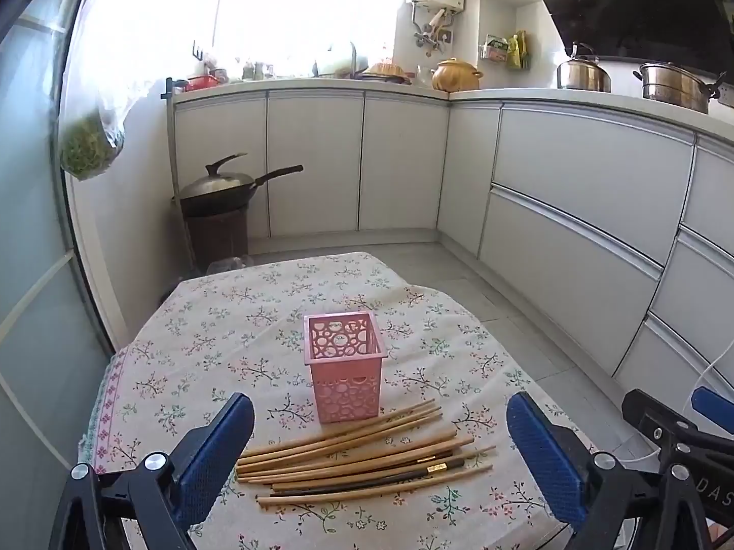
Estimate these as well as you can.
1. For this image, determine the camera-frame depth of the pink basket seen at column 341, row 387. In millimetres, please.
305 mm.
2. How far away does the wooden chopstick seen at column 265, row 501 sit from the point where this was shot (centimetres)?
It's about 24 cm away.
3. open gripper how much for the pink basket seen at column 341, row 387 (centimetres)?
Something like 7 cm.
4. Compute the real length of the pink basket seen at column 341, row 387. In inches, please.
close to 5 in
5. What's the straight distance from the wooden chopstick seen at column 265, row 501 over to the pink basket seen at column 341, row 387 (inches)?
Best guess: 6 in.
